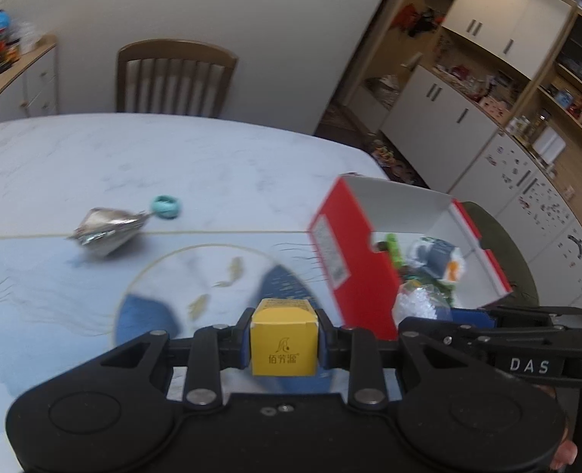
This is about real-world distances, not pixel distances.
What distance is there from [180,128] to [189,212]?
0.221m

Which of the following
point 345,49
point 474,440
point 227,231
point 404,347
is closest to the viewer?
point 474,440

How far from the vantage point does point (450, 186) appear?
6.405ft

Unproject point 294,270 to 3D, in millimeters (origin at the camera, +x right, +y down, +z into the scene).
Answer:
(5, 44, 372)

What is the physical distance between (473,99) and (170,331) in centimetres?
257.9

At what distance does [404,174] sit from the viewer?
2390mm

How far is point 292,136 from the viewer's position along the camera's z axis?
1.986 ft

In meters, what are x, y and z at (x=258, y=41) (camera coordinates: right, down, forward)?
(-0.131, -0.809, 0.976)

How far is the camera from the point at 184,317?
0.278 meters

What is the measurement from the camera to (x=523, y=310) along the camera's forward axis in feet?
0.518

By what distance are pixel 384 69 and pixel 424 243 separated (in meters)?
2.901

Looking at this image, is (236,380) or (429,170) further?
(429,170)

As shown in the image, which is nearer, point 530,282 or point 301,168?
point 301,168

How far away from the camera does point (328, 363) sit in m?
0.101

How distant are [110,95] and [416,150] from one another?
2.265 meters

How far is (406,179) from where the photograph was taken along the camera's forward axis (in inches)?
92.77

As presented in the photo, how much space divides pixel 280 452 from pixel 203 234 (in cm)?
33.5

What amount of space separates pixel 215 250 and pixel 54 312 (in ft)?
0.698

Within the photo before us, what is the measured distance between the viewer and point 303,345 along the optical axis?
12.0 centimetres

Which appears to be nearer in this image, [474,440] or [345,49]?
[474,440]

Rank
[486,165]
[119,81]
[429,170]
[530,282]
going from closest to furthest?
[530,282], [119,81], [486,165], [429,170]

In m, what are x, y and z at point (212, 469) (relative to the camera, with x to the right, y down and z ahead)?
(-0.014, 0.042, 0.037)

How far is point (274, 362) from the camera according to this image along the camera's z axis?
4.64 inches
